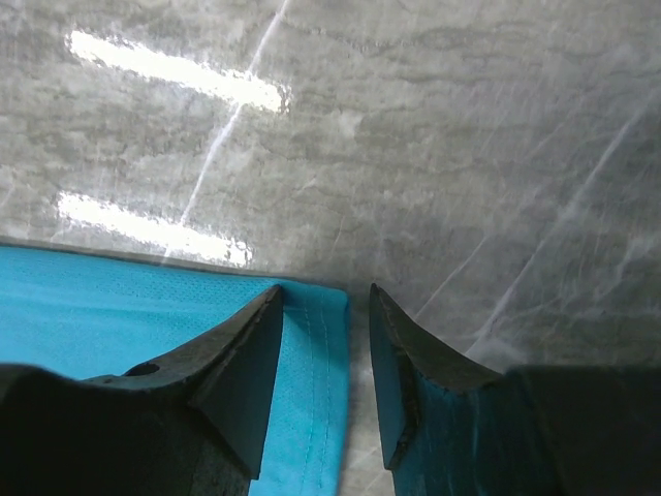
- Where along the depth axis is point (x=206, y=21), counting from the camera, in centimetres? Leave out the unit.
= 12.7
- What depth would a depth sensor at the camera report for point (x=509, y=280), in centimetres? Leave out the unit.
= 14.4
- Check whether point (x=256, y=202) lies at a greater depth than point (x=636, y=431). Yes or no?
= Yes
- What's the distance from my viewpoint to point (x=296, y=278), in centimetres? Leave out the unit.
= 15.2
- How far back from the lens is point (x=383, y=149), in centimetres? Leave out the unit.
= 13.4
